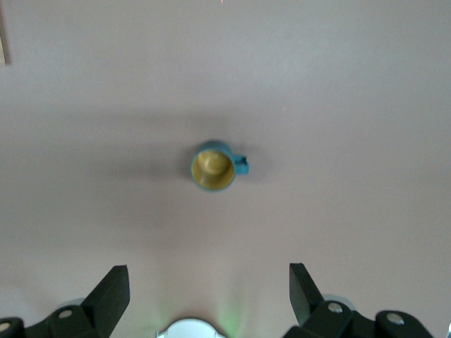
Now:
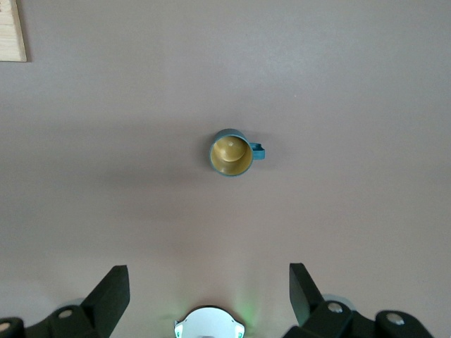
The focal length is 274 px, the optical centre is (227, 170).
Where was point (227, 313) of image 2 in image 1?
[210, 325]
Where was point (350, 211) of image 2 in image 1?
[338, 227]
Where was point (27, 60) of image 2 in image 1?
[6, 63]
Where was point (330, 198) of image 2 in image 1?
[318, 213]
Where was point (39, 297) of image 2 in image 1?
[18, 303]
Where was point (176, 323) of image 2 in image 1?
[158, 333]
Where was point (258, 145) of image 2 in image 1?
[244, 158]
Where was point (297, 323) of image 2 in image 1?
on the gripper
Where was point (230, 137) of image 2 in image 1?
[213, 151]
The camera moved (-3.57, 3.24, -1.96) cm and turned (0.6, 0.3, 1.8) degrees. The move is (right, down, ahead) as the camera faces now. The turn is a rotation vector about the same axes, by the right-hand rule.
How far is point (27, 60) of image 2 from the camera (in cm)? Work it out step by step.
Match in image 1: (6, 63)
Lens distortion: small
With the camera's turn undone = (6, 63) rotated by (-0.6, -0.3, -1.8) degrees = (1, 73)
Parallax in x = 1 - 27 = -26 px
Pixels from centre = 1 - 227 = -226 px
Depth = (focal length * move right - pixels from centre * move ahead) / parallax = (274 * (-3.57) - (-226) * (-1.96)) / (-26) = (-978.18 - 442.96) / (-26) = -1421.14 / (-26) = 54.7 cm
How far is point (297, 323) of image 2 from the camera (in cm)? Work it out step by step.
Match in image 1: it moves with the camera, so can't triangulate
Depth by eye: about 74.2 cm
